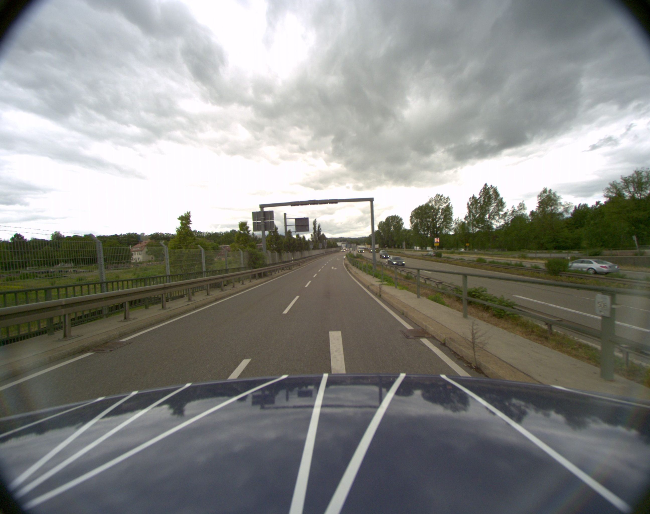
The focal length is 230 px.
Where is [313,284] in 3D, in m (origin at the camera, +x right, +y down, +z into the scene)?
(-0.82, 1.58, 14.56)

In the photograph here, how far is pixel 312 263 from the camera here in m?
41.9

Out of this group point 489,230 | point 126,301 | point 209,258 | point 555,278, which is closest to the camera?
point 126,301

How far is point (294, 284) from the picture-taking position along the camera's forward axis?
1471 centimetres

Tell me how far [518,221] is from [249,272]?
71.2 meters

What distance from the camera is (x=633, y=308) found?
11878mm

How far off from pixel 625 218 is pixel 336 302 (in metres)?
54.5

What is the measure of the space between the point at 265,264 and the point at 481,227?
69356mm

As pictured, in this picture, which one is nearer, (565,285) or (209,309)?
(209,309)

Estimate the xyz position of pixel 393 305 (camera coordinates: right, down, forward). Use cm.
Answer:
(218, 151, 745)

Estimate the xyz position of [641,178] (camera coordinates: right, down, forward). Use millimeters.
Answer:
(47546, -12175, 34436)

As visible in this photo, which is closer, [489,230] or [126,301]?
[126,301]

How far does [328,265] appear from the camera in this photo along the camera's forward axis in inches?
1347

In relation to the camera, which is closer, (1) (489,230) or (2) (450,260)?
(2) (450,260)

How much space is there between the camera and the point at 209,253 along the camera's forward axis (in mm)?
12402

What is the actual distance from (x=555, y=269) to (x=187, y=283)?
89.4ft

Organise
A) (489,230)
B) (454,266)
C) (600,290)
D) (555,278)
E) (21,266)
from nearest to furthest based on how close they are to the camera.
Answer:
1. (21,266)
2. (600,290)
3. (555,278)
4. (454,266)
5. (489,230)

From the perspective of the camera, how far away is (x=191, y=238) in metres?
12.0

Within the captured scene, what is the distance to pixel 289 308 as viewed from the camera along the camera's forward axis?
7.93 m

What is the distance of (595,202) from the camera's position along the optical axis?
41506 mm

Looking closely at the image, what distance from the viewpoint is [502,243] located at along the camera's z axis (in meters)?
69.7

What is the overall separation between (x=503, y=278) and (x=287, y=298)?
72.2 feet

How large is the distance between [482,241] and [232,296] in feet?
293
